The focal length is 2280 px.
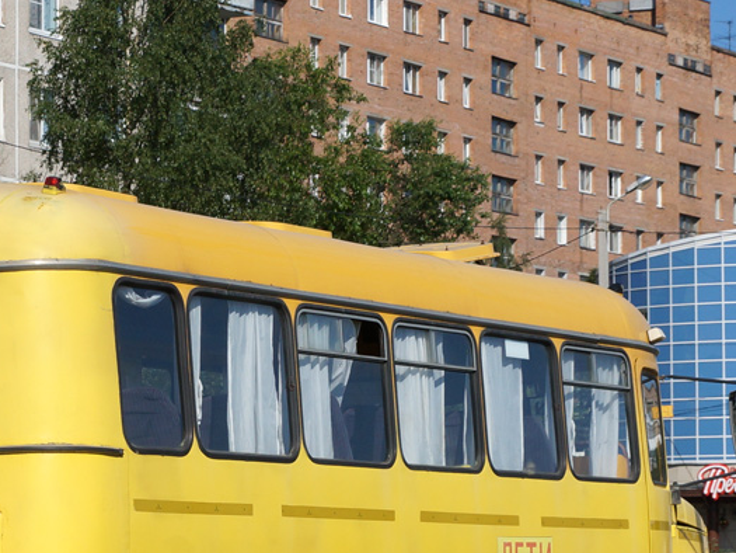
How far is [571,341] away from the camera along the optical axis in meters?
13.5

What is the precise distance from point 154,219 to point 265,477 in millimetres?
1317

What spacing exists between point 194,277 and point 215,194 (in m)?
38.0

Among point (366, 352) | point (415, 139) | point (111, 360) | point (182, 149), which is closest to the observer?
point (111, 360)

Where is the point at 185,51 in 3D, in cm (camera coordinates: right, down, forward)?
(-394, -487, 4936)

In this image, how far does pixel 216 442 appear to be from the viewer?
10.3 meters

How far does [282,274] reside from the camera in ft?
36.2

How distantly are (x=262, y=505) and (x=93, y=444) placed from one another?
47.7 inches

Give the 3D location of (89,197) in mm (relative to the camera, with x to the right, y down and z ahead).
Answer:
(-1230, -352, 10022)

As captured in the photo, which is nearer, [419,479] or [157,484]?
[157,484]

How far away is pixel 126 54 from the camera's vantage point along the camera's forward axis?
49821 millimetres

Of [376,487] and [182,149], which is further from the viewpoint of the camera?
[182,149]

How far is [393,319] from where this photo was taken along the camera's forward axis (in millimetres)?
11802

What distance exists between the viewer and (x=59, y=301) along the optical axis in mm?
9672

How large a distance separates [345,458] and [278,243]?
1104mm

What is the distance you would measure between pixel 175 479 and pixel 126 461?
36 cm

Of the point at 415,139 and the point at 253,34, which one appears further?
the point at 415,139

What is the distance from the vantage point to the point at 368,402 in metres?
11.5

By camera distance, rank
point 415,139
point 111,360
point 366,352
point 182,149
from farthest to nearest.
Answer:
1. point 415,139
2. point 182,149
3. point 366,352
4. point 111,360

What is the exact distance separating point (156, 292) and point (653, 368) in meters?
5.19

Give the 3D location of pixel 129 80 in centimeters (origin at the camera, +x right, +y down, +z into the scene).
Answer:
(-514, -423, 4917)

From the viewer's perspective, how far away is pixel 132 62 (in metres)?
49.2

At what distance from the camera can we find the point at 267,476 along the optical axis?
1057 cm
